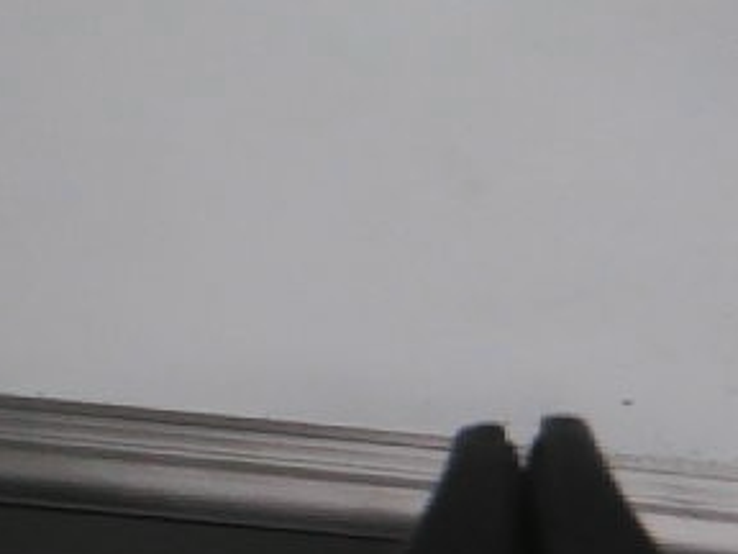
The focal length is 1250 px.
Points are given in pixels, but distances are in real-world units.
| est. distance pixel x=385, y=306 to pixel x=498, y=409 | 3.3 centimetres |
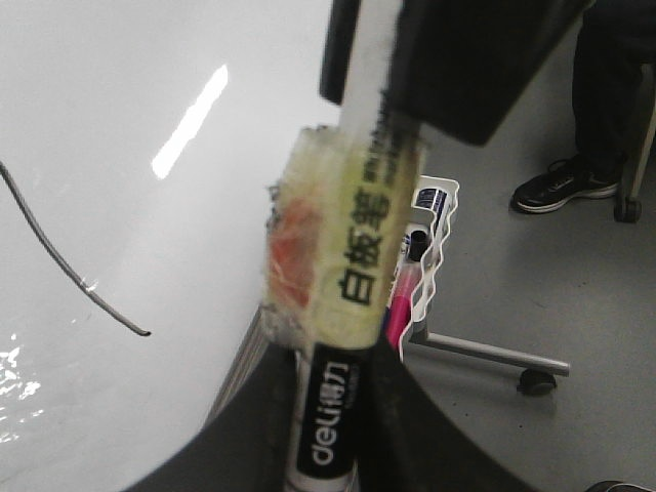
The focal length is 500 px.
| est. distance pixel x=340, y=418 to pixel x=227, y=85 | 23.3 centimetres |
